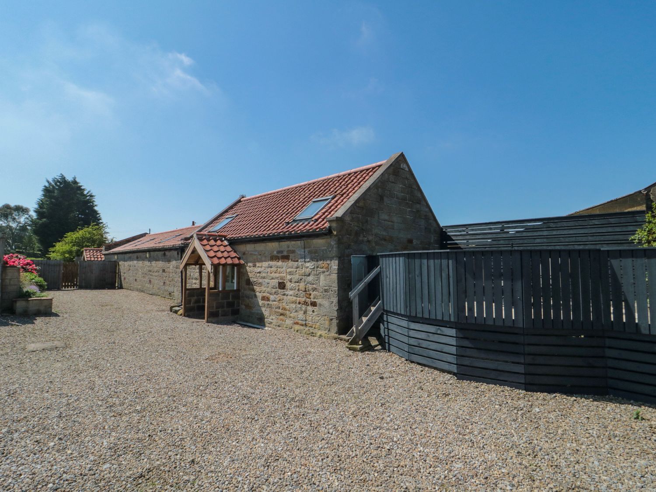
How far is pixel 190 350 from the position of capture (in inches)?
290

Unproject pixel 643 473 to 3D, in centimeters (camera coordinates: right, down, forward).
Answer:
(307, 222, 302)

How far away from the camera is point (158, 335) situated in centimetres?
888

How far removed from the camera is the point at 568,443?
11.6 ft

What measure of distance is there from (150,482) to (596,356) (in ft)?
19.9

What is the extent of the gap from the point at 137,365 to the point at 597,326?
26.6 ft

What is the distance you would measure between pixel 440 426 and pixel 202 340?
6.60m

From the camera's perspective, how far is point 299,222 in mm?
10148

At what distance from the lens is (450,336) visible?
5.62 metres

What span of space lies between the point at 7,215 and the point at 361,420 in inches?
3211

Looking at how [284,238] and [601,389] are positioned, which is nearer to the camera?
[601,389]

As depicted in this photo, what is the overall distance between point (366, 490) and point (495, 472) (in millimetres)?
1329

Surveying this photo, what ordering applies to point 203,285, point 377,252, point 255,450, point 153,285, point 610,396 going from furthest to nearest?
point 153,285 > point 203,285 > point 377,252 > point 610,396 > point 255,450

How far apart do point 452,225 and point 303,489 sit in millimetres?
11985

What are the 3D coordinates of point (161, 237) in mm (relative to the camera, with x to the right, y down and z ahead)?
(-13306, -663, 24766)

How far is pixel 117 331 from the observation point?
919 centimetres

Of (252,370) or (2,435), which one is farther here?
(252,370)

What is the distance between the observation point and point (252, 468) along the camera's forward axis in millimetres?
3092

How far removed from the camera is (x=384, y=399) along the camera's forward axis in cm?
477

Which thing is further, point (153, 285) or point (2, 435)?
point (153, 285)

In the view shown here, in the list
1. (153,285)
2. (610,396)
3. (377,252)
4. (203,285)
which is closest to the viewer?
(610,396)

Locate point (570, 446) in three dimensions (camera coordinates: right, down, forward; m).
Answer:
(2.74, 2.26, 3.50)

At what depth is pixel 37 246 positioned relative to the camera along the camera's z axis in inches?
1692
